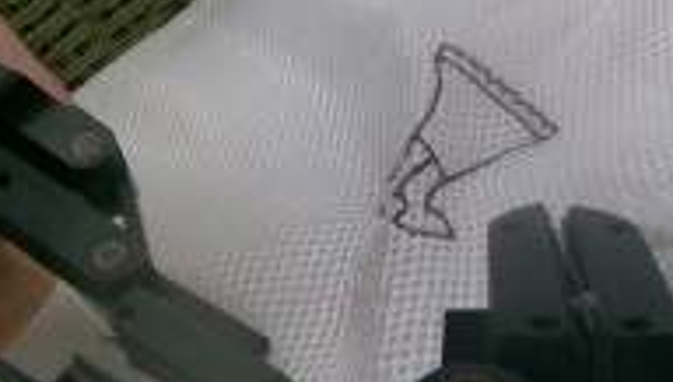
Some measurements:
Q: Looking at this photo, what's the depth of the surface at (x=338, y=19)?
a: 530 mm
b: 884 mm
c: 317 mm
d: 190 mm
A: c
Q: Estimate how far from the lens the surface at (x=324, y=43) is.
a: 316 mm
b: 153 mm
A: a
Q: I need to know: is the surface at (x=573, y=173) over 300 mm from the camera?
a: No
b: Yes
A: a
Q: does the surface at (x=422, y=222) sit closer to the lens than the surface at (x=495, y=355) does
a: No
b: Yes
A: a
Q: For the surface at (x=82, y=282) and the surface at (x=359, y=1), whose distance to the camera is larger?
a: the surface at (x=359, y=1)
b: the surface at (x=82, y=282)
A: a
